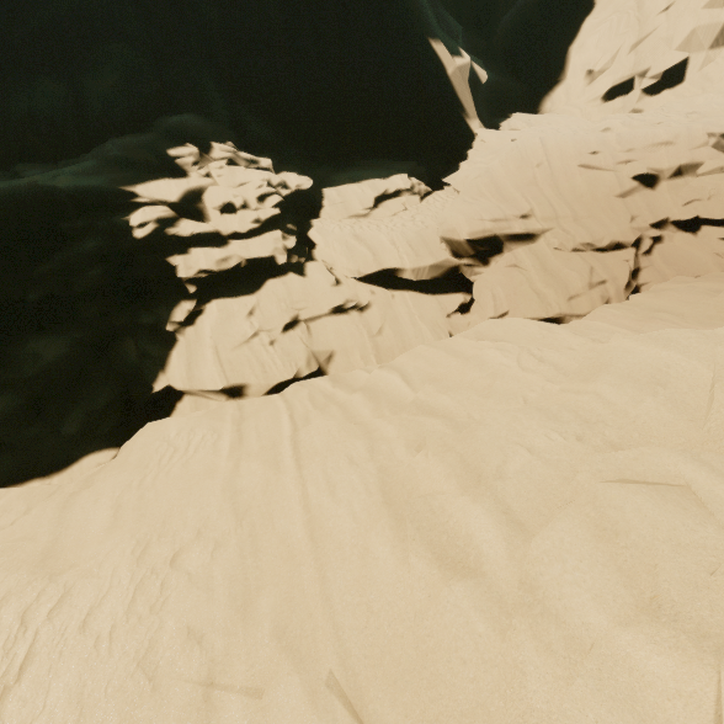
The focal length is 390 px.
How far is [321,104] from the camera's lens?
17.5m

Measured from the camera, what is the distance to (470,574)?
10.00ft

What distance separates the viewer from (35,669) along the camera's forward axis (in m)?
4.01

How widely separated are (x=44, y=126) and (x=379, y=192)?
474 inches

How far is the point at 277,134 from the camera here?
17.1 meters

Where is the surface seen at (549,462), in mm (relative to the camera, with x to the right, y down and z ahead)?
(1704, 906, 3620)

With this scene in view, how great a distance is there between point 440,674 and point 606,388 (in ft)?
10.1

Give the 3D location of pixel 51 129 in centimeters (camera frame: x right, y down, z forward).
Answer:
(-1068, -798, 1322)

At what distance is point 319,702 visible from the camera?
3.27 meters

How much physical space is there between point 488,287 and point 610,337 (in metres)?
6.98

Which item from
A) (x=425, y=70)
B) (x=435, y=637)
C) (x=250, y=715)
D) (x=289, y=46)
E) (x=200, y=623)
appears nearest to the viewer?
(x=435, y=637)

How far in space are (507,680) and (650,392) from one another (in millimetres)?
3011

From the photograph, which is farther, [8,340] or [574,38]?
[574,38]

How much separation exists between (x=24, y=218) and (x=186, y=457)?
1021 cm

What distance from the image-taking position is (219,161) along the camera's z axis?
47.7ft

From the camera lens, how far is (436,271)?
13.9m

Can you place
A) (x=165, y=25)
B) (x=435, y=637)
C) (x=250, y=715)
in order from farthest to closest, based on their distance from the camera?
(x=165, y=25), (x=250, y=715), (x=435, y=637)

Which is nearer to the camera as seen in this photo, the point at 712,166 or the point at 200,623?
the point at 200,623

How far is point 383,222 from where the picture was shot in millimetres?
15539

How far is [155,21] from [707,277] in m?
20.6

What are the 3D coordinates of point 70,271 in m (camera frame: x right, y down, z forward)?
(-8.76, -2.74, 11.70)

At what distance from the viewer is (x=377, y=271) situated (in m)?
13.9

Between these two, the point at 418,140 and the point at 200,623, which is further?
the point at 418,140
